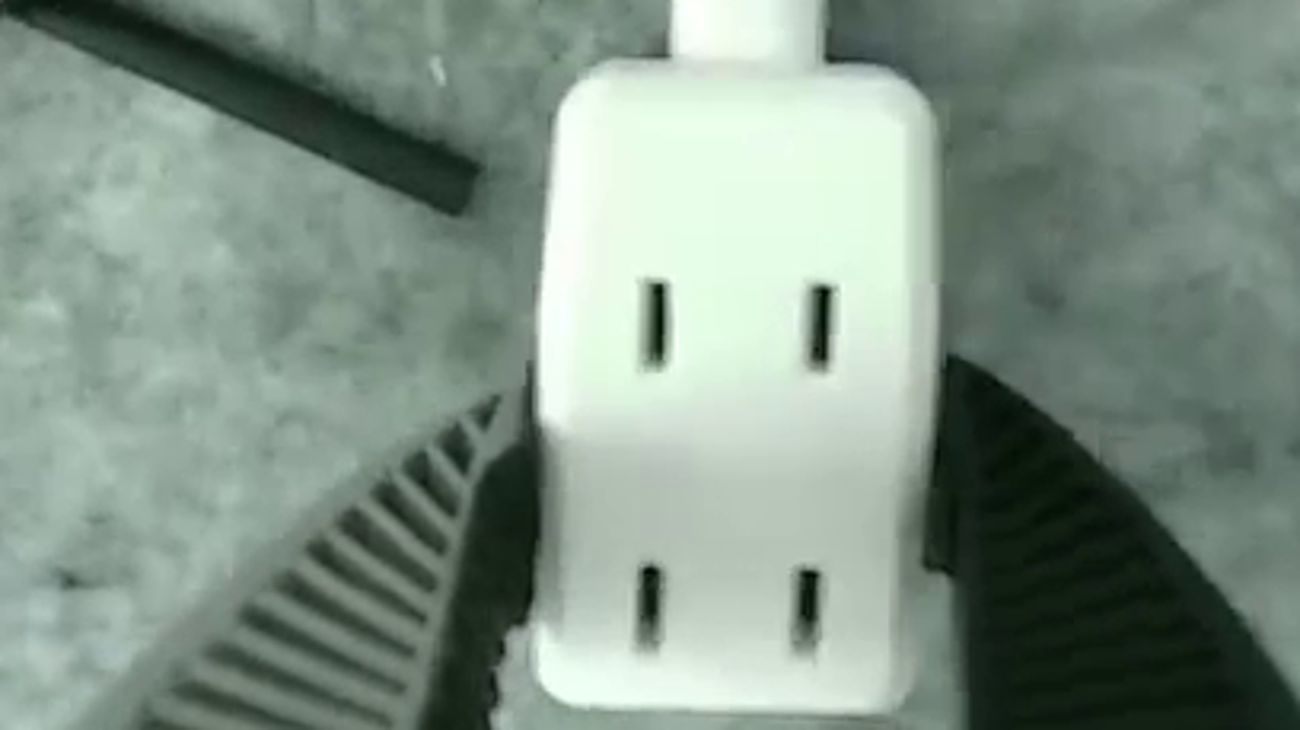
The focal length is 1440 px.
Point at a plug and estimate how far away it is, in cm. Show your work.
Location: (737, 294)
Edge pixels: (540, 336), (938, 345)
Size in the image = sqrt((938 - 540)**2 + (345 - 336)**2) = 398 px
Actual size ~ 3.0 cm
Distance from the camera = focal length * actual size / size in the image = 1440 * 3.0 / 398 = 10.9 cm
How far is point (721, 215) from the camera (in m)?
0.10
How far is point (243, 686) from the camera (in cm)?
8.8
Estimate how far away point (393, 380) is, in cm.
12.8
